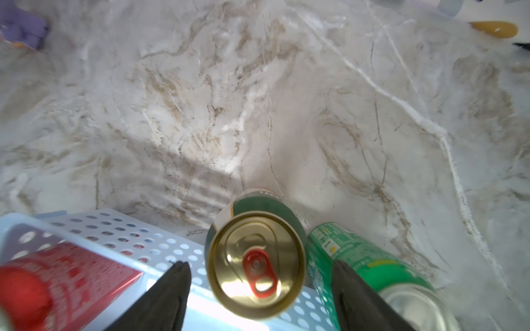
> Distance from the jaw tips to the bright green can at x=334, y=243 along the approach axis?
0.053 m
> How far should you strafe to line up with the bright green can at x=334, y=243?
0.061 m to the right
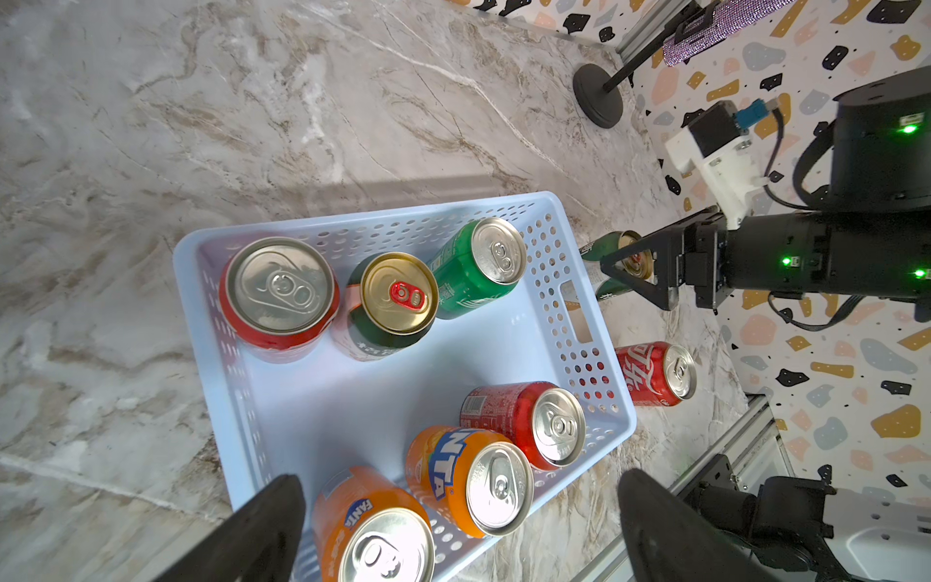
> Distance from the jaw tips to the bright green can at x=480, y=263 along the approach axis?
0.176 m
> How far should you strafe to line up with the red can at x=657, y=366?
0.203 m to the right
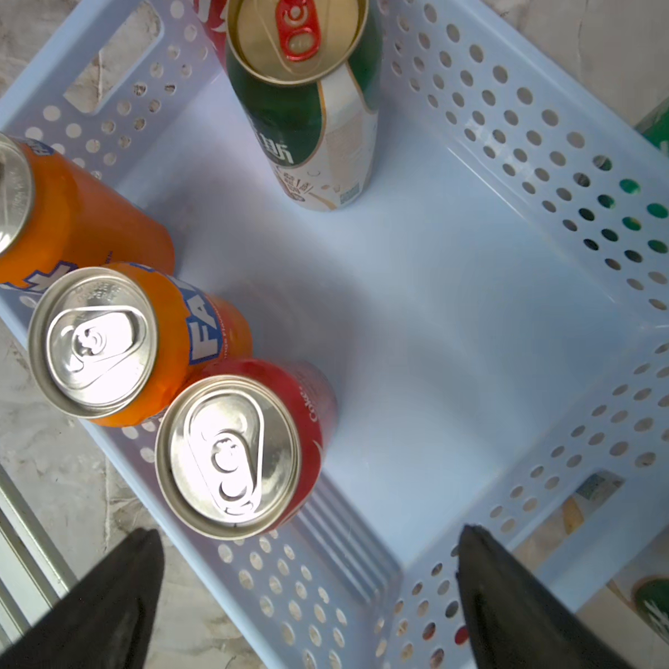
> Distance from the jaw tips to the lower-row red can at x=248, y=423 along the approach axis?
0.046 m
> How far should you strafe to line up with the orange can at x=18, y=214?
0.121 m to the left
